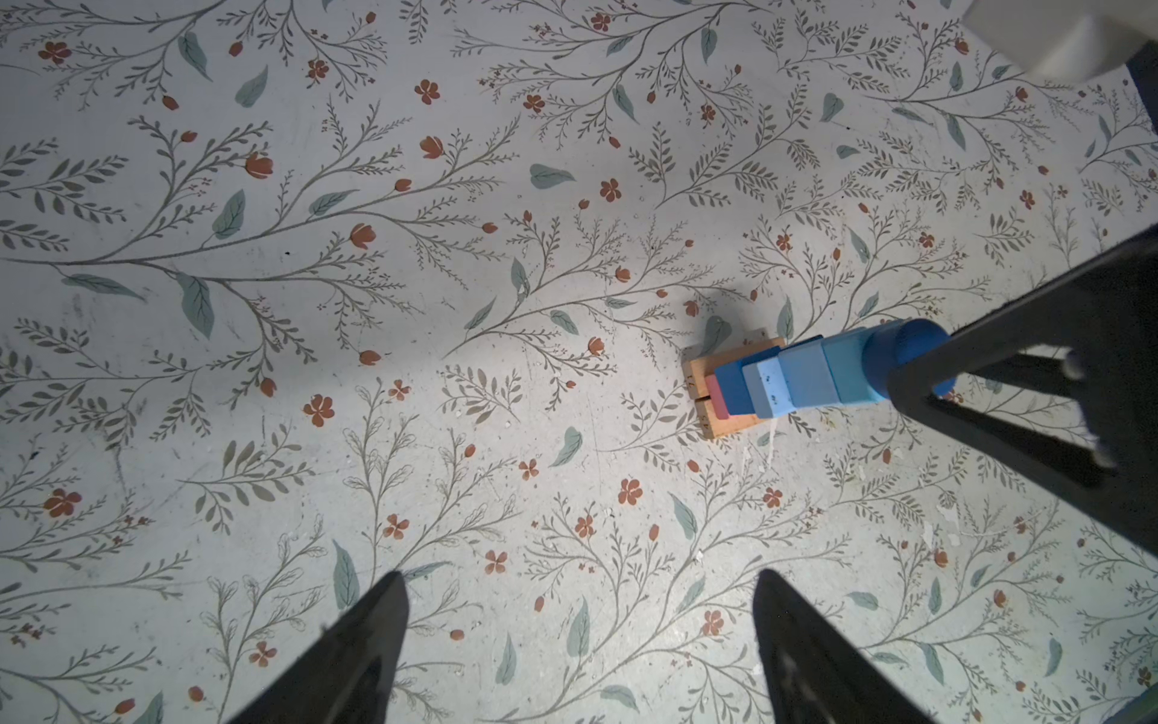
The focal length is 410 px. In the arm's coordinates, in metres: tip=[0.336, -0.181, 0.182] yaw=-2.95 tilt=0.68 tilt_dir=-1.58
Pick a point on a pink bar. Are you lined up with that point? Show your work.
Pink bar: at (713, 385)
Spot straight below the gripper: (531, 504)
Gap right in the picture ≈ 0.115 m
Gap up in the picture ≈ 0.070 m
Picture right, in the arm's axes = (cos(yaw), sin(yaw)) = (cos(-2.95), sin(-2.95)) = (-0.982, -0.190)
Picture up, in the arm's axes = (-sin(yaw), cos(yaw)) = (0.190, -0.982)
Move = gap right × picture right + gap up × picture up = 0.115 × (-0.982, -0.190) + 0.070 × (0.190, -0.982) = (-0.100, -0.091) m
New position = tip + move = (0.336, -0.181) + (-0.100, -0.091) = (0.236, -0.272) m
Length of the move = √((-0.100)² + (-0.091)²) = 0.135 m
Lined up (within 0.02 m)? 0.135 ≥ 0.02, so no
